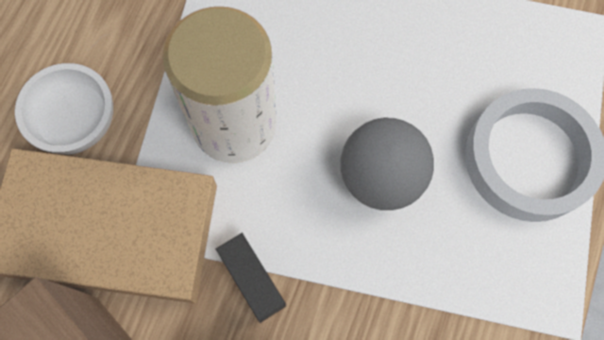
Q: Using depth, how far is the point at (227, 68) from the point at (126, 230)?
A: 14.4 cm
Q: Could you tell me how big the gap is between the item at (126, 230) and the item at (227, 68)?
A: 1.8 cm
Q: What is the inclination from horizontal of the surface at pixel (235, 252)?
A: 0 degrees
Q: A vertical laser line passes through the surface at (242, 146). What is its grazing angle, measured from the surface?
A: 0 degrees
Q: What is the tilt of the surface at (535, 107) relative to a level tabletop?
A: 90 degrees
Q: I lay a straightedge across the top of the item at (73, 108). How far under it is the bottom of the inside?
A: 1.7 cm
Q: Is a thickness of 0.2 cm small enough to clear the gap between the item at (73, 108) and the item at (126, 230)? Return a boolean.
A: true
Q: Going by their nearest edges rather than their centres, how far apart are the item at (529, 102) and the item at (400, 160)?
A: 3.4 cm
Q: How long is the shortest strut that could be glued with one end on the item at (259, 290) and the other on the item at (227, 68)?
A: 5.8 cm
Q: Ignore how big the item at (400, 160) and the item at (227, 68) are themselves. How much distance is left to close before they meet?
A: 5.4 cm
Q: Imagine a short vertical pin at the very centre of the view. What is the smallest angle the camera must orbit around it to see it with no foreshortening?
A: 73 degrees
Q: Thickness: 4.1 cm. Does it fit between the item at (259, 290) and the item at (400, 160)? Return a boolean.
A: true
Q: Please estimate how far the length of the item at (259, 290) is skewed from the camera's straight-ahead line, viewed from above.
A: 35 degrees
